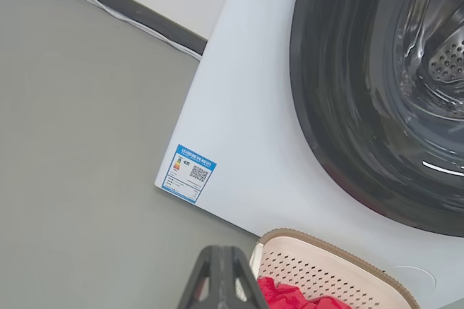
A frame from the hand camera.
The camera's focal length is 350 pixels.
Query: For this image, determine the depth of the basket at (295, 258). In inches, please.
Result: around 21.6 inches
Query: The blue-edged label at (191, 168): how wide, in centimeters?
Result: around 6.5 centimeters
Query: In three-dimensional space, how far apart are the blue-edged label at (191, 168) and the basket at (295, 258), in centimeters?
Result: around 22.0 centimeters
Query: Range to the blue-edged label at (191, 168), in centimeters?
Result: around 56.6 centimeters
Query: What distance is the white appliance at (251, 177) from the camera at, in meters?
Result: around 0.549 meters
